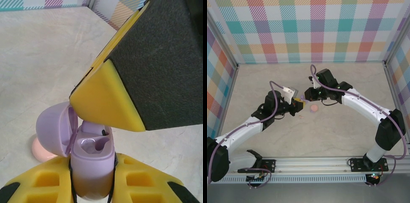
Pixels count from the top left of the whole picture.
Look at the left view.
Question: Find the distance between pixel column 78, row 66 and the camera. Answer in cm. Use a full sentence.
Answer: The camera sees pixel column 78, row 66 at a depth of 44.6 cm.

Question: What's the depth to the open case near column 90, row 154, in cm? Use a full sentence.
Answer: The range from the camera to the open case near column 90, row 154 is 6.9 cm.

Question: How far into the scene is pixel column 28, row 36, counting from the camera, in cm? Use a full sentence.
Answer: The range from the camera to pixel column 28, row 36 is 43.7 cm.

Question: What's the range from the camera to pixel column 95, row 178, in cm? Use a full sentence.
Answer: Pixel column 95, row 178 has a depth from the camera of 6.7 cm.

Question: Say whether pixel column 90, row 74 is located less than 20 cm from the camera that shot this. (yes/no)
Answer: yes

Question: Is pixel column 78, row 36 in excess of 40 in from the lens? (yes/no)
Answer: no

